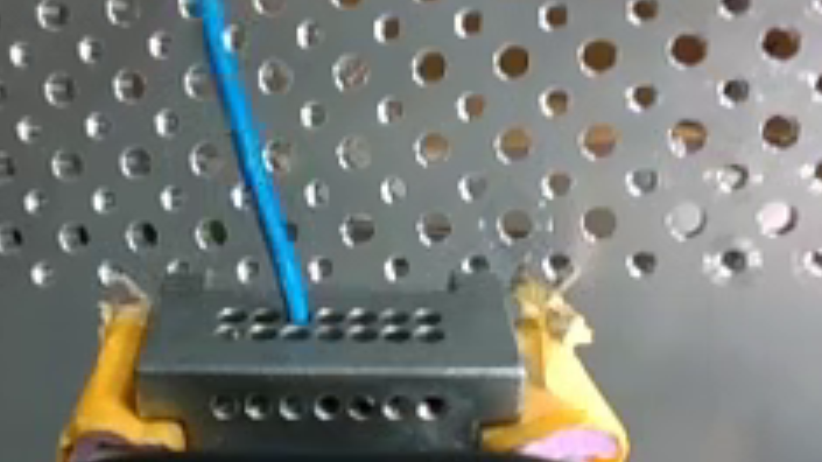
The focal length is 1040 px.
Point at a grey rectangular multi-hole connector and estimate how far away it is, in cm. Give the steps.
Location: (393, 376)
Edges: (137, 368), (518, 363)
Apparent size = √((518 - 137)² + (368 - 363)²) = 381 px
True size ≈ 4.3 cm
Distance = focal length · true size / apparent size = 1040 · 4.3 / 381 = 11.7 cm
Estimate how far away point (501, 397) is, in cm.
11.7
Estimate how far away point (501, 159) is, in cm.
25.9
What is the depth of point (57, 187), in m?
0.286
